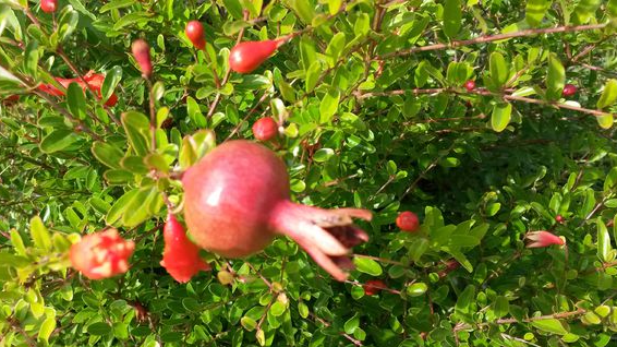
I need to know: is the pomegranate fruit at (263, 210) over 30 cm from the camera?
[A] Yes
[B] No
B
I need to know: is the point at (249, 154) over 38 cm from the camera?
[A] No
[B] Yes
A
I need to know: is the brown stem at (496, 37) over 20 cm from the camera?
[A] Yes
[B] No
A
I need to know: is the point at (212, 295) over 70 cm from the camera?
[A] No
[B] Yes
A
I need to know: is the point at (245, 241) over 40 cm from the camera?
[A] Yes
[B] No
B
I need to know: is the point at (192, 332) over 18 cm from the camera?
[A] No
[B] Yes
B
